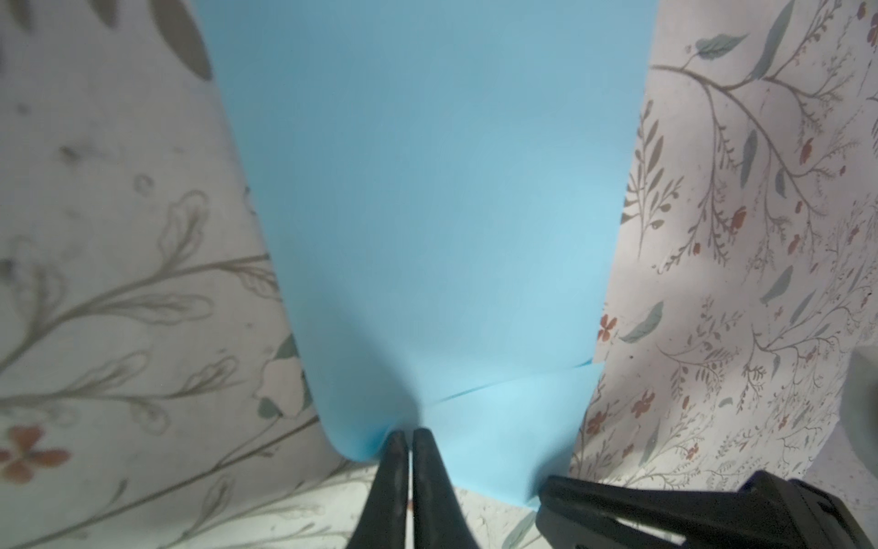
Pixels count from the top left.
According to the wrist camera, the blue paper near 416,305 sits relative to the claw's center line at 43 mm up.
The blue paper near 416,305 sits 82 mm from the camera.
